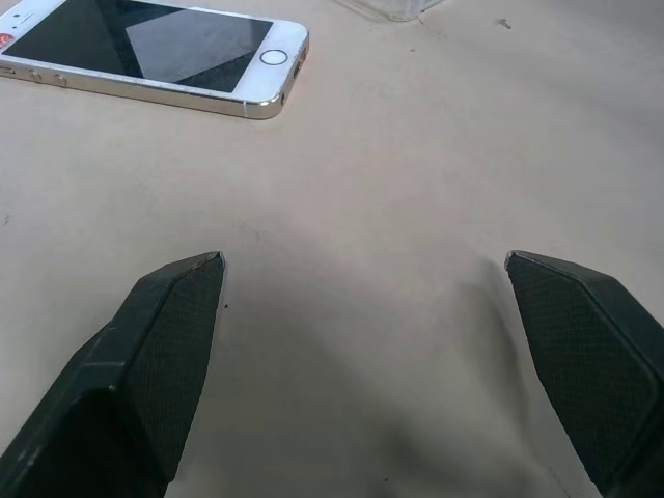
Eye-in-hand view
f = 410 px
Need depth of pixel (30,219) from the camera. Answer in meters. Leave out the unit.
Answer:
0.11
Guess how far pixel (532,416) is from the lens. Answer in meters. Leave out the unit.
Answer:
0.09
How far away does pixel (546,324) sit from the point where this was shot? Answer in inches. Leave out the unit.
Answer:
3
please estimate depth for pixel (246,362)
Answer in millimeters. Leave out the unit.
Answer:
95
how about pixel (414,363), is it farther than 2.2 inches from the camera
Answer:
Yes
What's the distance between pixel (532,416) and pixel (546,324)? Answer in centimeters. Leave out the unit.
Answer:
2
